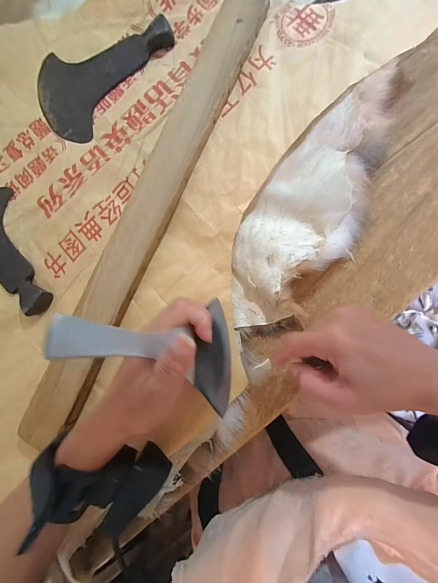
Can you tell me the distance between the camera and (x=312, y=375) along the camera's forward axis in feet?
0.660

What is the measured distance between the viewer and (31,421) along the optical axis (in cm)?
26.2

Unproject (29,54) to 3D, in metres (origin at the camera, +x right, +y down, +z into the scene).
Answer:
(-0.227, -0.285, 0.331)

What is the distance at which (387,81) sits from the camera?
0.245 meters

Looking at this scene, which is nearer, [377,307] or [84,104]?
[377,307]

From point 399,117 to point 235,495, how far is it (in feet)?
1.532

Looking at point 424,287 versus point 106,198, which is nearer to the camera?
point 424,287

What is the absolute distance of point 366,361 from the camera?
17.8cm

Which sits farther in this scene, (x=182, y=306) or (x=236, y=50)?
(x=236, y=50)

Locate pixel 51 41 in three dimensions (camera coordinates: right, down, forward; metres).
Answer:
(-0.200, -0.298, 0.328)

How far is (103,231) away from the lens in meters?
0.288

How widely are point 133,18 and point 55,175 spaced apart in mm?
206

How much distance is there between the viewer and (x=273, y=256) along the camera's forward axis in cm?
25.5

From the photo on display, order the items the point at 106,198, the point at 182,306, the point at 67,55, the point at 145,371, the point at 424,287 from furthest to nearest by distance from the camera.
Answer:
1. the point at 67,55
2. the point at 106,198
3. the point at 424,287
4. the point at 182,306
5. the point at 145,371

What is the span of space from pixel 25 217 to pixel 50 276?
2.98 inches

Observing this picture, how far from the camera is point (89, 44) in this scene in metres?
0.324

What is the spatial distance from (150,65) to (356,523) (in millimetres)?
469

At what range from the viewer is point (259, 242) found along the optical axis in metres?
0.261

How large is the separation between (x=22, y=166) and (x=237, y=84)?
0.860 ft

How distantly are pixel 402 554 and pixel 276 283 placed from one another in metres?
0.200

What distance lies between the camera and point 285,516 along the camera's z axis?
0.712 feet

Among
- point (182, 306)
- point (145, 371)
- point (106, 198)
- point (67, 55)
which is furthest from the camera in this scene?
point (67, 55)

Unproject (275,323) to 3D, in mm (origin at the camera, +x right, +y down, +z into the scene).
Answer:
(56, 32, 263)
